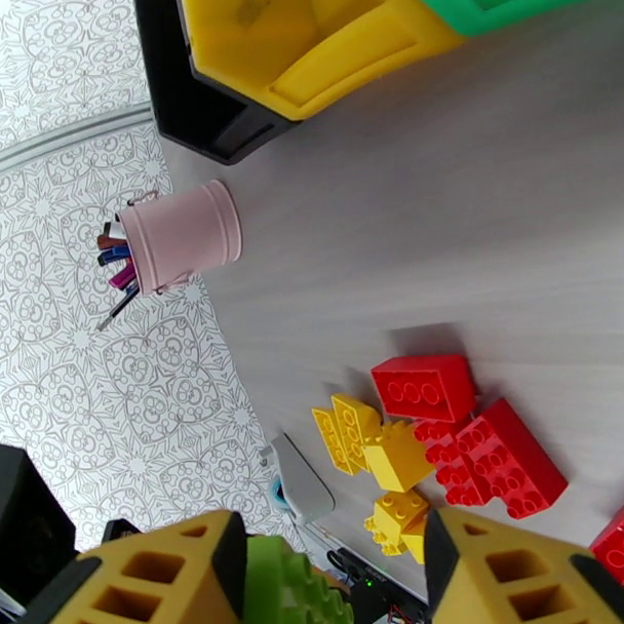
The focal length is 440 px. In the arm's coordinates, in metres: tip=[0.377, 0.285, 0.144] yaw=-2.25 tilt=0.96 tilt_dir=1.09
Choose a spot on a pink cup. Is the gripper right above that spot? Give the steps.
Pink cup: at (181, 235)
Where the gripper would land: (605, 326)
Gap right in the image ≈ -0.348 m
Gap up in the image ≈ -0.074 m, after correcting for the viewing angle (in raw pixels, the point is above the landing spot)
Image right, in the arm's axes = (cos(yaw), sin(yaw)) = (cos(-2.25), sin(-2.25)) = (-0.628, -0.778)
Image up, in the arm's axes = (-sin(yaw), cos(yaw)) = (0.778, -0.628)
Move = gap right × image right + gap up × image up = -0.348 × (-0.628, -0.778) + (-0.074) × (0.778, -0.628) = (0.161, 0.317) m
New position = tip + move = (0.377, 0.285) + (0.161, 0.317) = (0.538, 0.602) m
Length of the move = √(0.161² + 0.317²) = 0.356 m
Lined up (within 0.02 m)? 0.356 ≥ 0.02, so no
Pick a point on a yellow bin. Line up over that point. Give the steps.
Yellow bin: at (277, 50)
Where the gripper would land: (605, 326)
Gap right in the image ≈ -0.182 m
Gap up in the image ≈ 0.091 m
Image right, in the arm's axes = (cos(yaw), sin(yaw)) = (cos(-2.25), sin(-2.25)) = (-0.628, -0.778)
Image up, in the arm's axes = (-sin(yaw), cos(yaw)) = (0.778, -0.628)
Move = gap right × image right + gap up × image up = -0.182 × (-0.628, -0.778) + 0.091 × (0.778, -0.628) = (0.185, 0.084) m
New position = tip + move = (0.377, 0.285) + (0.185, 0.084) = (0.562, 0.369) m
Length of the move = √(0.185² + 0.084²) = 0.203 m
Lined up to begin with (within 0.02 m)? 0.203 ≥ 0.02, so no
